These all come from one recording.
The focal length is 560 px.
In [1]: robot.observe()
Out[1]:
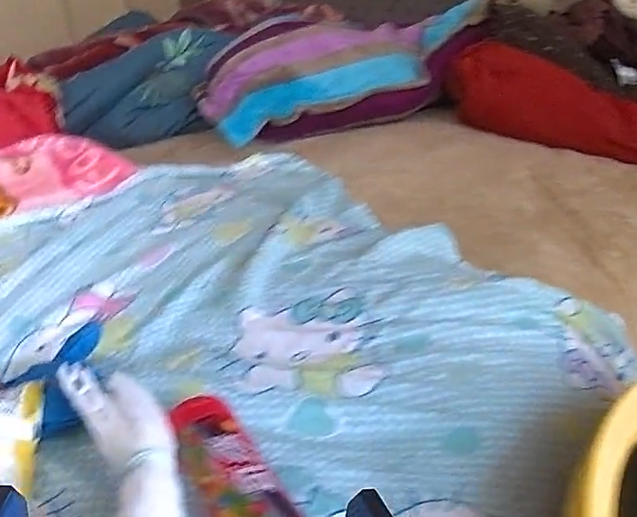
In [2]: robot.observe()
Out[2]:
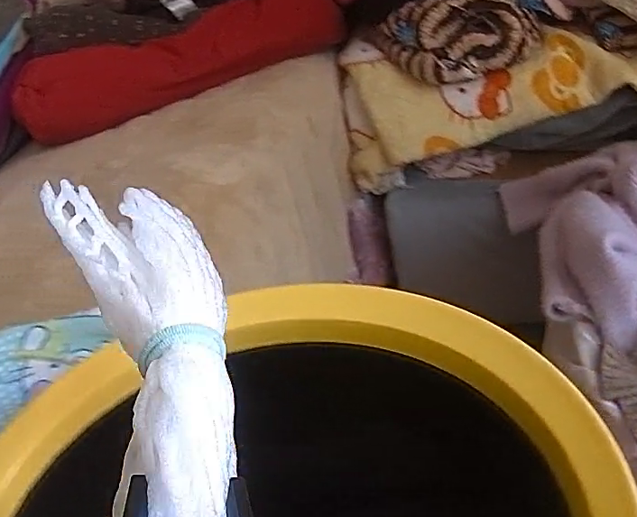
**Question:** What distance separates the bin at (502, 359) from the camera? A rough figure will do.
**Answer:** 21 centimetres

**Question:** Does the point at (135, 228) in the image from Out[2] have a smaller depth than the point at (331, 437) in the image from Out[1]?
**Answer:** yes

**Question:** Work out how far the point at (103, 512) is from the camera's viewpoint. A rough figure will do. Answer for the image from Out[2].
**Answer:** 24 centimetres

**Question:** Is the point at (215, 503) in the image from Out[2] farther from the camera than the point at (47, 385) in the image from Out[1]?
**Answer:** no

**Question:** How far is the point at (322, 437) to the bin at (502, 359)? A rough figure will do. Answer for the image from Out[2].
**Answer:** 11 centimetres

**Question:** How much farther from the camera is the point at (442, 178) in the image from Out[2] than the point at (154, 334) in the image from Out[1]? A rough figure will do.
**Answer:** 40 centimetres

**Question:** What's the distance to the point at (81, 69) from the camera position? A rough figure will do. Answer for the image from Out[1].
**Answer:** 127 centimetres

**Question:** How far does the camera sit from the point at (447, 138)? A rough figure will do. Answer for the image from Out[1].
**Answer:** 81 centimetres

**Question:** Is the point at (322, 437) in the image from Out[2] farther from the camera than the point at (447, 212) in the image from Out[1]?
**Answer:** no

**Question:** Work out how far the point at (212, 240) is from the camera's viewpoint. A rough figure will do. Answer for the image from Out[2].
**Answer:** 47 centimetres

